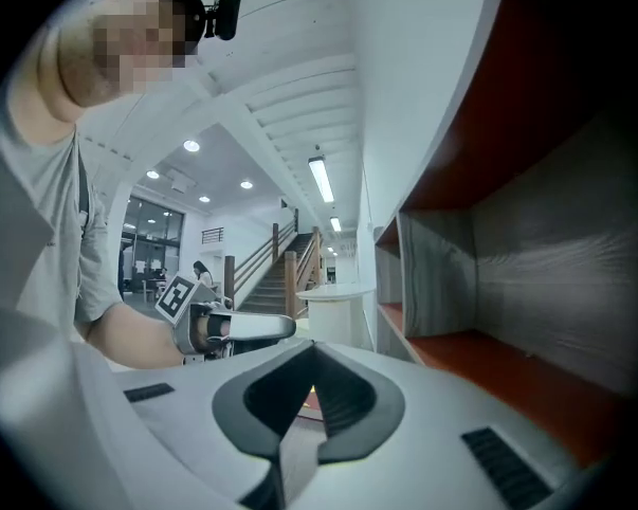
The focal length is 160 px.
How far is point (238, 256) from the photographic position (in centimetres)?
333.9

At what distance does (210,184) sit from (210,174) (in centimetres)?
79.6

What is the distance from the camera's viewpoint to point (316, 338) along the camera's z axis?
950 mm

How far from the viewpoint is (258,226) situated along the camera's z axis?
420.4 cm

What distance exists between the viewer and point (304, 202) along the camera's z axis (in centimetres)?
314.9

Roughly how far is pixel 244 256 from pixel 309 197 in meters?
2.026

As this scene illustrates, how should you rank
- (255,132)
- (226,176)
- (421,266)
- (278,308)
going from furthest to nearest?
(226,176), (278,308), (255,132), (421,266)

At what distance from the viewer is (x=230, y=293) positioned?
9.420ft

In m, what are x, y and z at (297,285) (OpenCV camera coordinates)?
(-0.399, 0.569, 2.942)

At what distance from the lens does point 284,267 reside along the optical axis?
436.9 cm

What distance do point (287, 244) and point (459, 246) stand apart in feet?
18.725

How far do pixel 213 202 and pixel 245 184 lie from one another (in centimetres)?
258.1

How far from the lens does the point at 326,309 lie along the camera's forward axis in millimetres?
933

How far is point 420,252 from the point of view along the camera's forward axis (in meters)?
0.225

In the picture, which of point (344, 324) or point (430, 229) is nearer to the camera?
point (430, 229)

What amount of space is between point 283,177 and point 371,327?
7.955ft

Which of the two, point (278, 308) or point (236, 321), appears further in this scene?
point (278, 308)

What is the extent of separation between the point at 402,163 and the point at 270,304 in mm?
3304

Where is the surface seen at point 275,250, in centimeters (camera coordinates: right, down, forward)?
(-135.1, -15.1, 484.6)

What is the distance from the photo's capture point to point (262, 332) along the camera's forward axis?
0.134 m

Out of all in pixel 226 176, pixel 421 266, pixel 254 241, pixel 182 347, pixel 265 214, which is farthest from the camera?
pixel 226 176

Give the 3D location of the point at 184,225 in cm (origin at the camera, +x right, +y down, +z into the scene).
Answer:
(-692.3, -154.4, 669.6)

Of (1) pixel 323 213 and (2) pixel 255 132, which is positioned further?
(1) pixel 323 213
